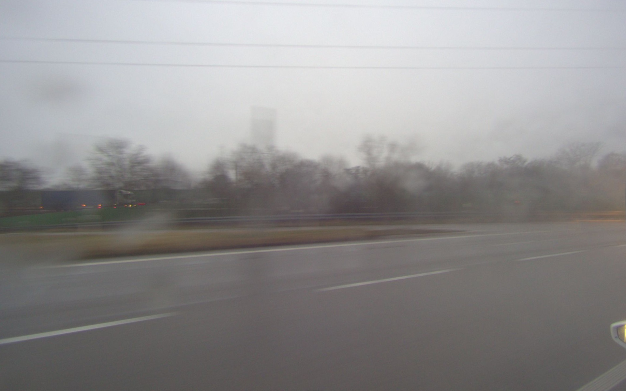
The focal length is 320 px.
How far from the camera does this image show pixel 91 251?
792 centimetres

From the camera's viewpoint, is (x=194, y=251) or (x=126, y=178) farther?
(x=126, y=178)

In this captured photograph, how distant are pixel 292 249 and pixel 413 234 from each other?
579 centimetres

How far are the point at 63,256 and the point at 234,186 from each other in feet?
62.3

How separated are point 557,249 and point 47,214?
43570mm

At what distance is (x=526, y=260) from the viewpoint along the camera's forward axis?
7.91 m

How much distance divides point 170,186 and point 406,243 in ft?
84.3

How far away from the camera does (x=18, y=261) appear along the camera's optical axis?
6.98 m

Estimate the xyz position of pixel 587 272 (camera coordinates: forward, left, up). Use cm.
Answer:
(658, -557, -148)

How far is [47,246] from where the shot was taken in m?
8.61

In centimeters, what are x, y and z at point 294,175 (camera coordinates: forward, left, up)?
(2685, 171, 184)

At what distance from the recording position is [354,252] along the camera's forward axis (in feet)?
28.8

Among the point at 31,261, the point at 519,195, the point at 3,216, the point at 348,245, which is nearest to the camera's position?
the point at 31,261

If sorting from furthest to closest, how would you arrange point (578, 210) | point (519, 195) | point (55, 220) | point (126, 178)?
point (55, 220)
point (126, 178)
point (578, 210)
point (519, 195)

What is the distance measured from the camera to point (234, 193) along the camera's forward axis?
85.4ft

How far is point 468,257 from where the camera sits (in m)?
8.04

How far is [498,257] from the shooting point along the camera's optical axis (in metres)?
7.91

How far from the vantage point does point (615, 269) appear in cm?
685

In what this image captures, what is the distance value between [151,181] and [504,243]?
28142 millimetres

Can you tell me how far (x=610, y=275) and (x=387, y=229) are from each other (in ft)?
25.3

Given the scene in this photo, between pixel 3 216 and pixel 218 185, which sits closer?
pixel 218 185

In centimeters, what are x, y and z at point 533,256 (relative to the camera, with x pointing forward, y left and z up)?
(840, -570, -147)
